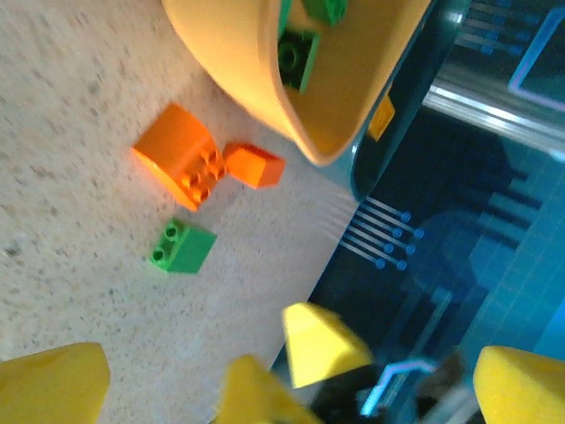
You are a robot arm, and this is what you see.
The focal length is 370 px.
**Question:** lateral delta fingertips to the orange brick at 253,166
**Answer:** 2.4 cm to the left

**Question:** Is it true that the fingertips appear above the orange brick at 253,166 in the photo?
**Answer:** no

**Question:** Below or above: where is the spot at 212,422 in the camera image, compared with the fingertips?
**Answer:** below

